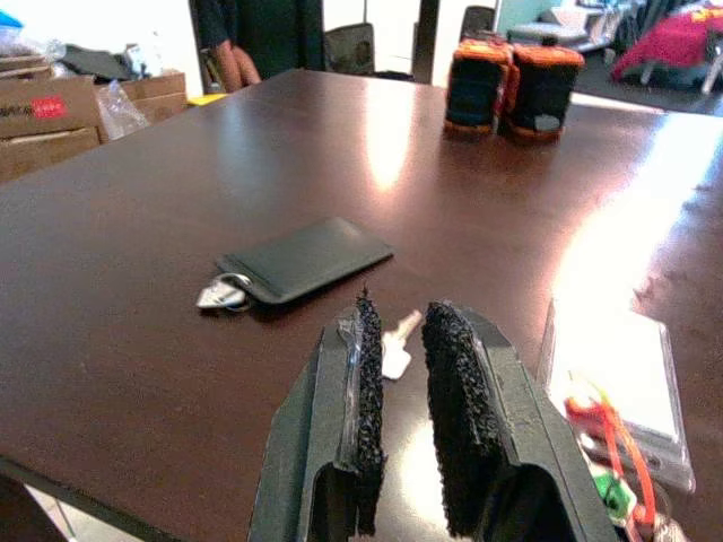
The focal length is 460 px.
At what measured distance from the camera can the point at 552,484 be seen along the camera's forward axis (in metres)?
0.063

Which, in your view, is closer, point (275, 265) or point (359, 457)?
point (359, 457)

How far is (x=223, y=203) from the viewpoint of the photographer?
369mm

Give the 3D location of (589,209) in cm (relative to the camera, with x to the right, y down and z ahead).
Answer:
(19.3, -5.1, 39.3)

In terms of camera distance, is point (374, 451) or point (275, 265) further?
point (275, 265)

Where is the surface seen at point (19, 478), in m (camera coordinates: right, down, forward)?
(-0.144, 0.087, 0.191)

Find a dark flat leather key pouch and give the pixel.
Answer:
(307, 258)

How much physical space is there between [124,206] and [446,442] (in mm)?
358

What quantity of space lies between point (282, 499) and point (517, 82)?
21.37 inches

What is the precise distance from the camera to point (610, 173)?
0.452 meters

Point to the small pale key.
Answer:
(394, 351)

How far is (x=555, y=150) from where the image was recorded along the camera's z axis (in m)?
0.484

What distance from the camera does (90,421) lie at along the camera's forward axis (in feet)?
0.665

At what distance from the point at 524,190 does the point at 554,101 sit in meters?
0.161

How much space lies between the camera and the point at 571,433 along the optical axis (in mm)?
70

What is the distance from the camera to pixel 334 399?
0.075m

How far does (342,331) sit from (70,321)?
0.228 m

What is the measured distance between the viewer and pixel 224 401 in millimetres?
211

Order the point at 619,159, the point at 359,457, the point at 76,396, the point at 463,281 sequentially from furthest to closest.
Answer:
the point at 619,159 > the point at 463,281 > the point at 76,396 > the point at 359,457
